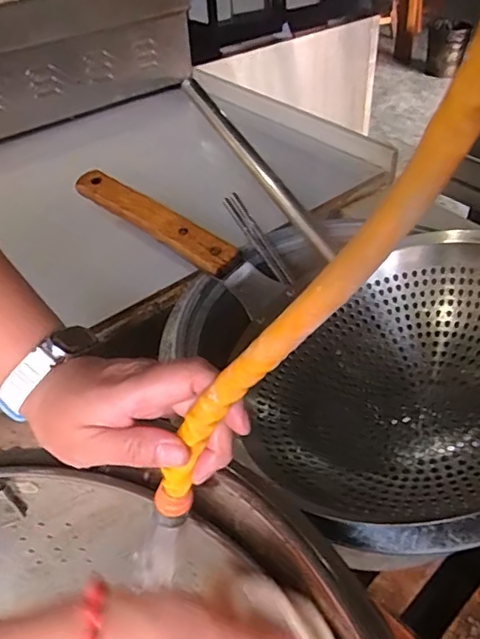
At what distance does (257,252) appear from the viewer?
0.584m

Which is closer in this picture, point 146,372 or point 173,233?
point 146,372

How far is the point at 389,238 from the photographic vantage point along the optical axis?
0.191 meters

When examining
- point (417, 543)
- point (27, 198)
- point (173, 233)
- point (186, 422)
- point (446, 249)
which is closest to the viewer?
point (186, 422)

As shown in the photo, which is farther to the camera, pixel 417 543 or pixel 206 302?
pixel 206 302

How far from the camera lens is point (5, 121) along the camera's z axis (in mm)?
819

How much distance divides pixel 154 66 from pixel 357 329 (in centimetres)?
64.8

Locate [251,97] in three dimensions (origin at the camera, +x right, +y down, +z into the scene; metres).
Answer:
(0.020, -0.375, 0.916)

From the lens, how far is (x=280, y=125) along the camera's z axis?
0.889m

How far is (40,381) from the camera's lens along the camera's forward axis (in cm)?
34.1

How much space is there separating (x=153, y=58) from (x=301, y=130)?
285 mm

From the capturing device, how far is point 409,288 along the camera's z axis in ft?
1.728

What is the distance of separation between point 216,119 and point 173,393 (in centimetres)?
46.0

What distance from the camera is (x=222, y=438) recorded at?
0.317m

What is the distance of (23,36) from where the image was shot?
0.760m

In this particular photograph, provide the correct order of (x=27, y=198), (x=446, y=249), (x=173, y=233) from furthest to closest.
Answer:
(x=27, y=198), (x=173, y=233), (x=446, y=249)

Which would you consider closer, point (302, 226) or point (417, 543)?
point (417, 543)

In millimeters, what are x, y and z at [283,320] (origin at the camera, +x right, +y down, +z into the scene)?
(19, 0, 239)

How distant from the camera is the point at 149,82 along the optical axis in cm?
94.5

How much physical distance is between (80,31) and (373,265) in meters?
0.780

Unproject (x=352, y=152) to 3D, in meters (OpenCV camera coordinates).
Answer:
(0.167, -0.247, 0.797)

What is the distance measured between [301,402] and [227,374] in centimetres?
21.9

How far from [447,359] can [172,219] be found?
30.9 cm
